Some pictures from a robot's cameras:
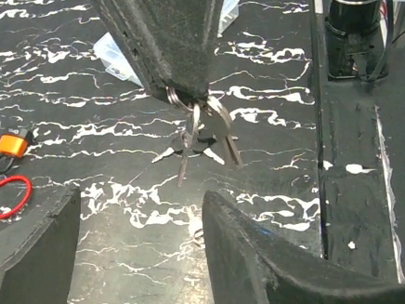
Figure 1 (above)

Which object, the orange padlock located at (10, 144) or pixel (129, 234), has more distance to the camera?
the orange padlock located at (10, 144)
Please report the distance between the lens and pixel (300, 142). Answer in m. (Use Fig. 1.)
Roughly 0.507 meters from the viewpoint.
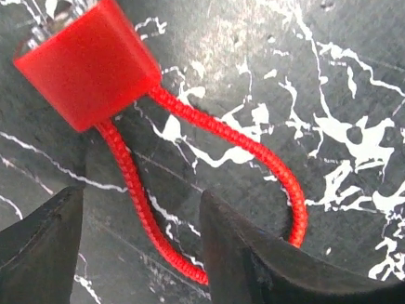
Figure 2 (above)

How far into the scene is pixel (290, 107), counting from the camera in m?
Roughly 0.157 meters from the viewpoint.
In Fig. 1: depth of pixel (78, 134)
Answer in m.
Its depth is about 0.569 meters.
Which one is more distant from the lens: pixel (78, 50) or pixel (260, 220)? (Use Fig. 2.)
Pixel (260, 220) is further.
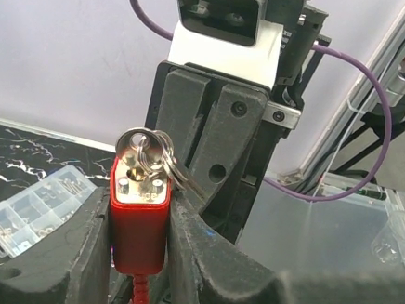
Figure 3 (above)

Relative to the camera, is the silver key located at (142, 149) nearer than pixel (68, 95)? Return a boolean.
true
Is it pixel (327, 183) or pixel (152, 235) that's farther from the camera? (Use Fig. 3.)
Pixel (327, 183), by depth.
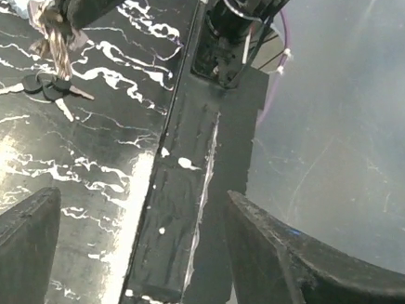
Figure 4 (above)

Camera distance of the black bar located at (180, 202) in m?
I'd say 0.480 meters.
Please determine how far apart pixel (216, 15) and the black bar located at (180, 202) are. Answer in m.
I'd say 0.267 meters.
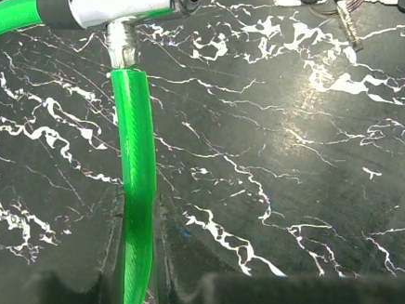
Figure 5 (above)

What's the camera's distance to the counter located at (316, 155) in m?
Around 0.409 meters.
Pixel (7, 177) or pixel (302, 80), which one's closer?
Going with pixel (302, 80).
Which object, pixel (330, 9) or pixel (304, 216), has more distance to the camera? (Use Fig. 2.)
Pixel (304, 216) is the more distant one.
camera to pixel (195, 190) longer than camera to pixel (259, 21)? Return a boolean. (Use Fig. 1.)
false
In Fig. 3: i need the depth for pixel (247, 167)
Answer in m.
Somewhere near 0.232 meters.
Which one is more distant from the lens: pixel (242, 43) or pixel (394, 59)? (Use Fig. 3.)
Pixel (394, 59) is the more distant one.
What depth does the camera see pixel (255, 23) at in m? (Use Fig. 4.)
Estimated at 0.555 meters.
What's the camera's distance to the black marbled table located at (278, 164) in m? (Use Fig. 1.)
Estimated at 0.496 meters.
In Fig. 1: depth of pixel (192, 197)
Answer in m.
0.489 meters from the camera.
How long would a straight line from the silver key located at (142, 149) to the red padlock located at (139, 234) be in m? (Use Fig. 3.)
Just about 0.026 meters.
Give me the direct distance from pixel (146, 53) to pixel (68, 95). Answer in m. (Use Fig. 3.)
About 0.215 meters, straight-line.
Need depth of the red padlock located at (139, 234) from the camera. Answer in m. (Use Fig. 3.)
Roughly 0.121 meters from the viewpoint.
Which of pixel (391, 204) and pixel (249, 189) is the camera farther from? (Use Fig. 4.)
That would be pixel (391, 204).
